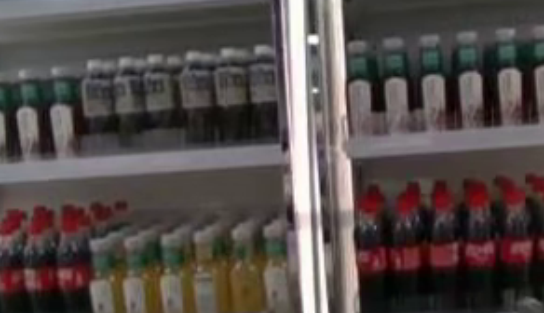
Out of point [58, 230] and the bottle shelves at [526, 116], closest to the camera is the bottle shelves at [526, 116].
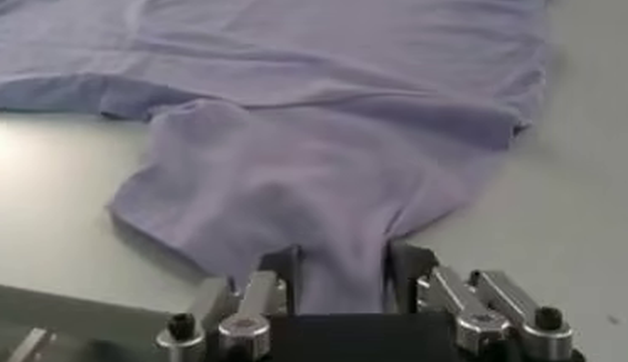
Out of point [618, 265] and point [505, 174], closest to the camera is point [618, 265].
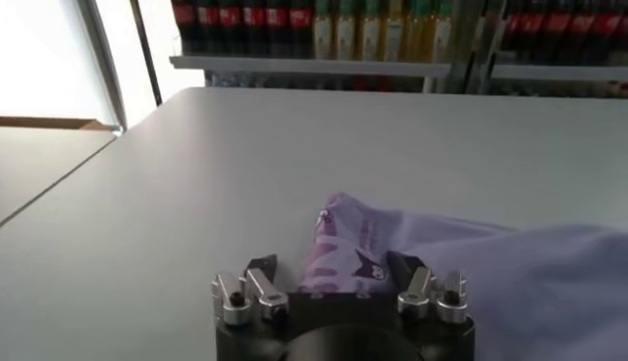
Out of point [198, 167] and point [98, 223], closest to the camera is point [98, 223].
